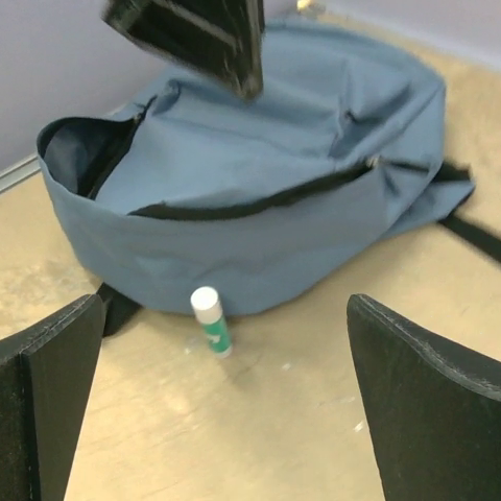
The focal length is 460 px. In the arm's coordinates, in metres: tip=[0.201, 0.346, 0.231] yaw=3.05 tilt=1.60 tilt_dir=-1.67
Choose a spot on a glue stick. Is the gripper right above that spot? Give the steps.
Glue stick: at (204, 297)
Spot straight below the gripper: (284, 482)
Gap right in the image ≈ -0.043 m
Gap up in the image ≈ 0.106 m
Image right, in the arm's axes = (cos(yaw), sin(yaw)) = (cos(3.05), sin(3.05)) = (-0.996, 0.091)
Image up, in the arm's axes = (-sin(yaw), cos(yaw)) = (-0.091, -0.996)
Move = gap right · image right + gap up · image up = -0.043 · (-0.996, 0.091) + 0.106 · (-0.091, -0.996) = (0.033, -0.109) m
Target = tip + move = (0.201, 0.346) + (0.033, -0.109) = (0.234, 0.237) m
Distance to move = √(0.033² + (-0.109)²) = 0.114 m
Lined up (within 0.02 m)? 0.114 ≥ 0.02, so no
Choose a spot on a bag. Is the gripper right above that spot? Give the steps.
Bag: at (229, 193)
Spot straight below the gripper: (284, 482)
Gap right in the image ≈ -0.014 m
Gap up in the image ≈ 0.150 m
Image right, in the arm's axes = (cos(yaw), sin(yaw)) = (cos(3.05), sin(3.05)) = (-0.996, 0.091)
Image up, in the arm's axes = (-sin(yaw), cos(yaw)) = (-0.091, -0.996)
Move = gap right · image right + gap up · image up = -0.014 · (-0.996, 0.091) + 0.150 · (-0.091, -0.996) = (0.000, -0.151) m
Target = tip + move = (0.201, 0.346) + (0.000, -0.151) = (0.201, 0.195) m
Distance to move = √(0.000² + (-0.151)²) = 0.151 m
Lined up (within 0.02 m)? 0.151 ≥ 0.02, so no
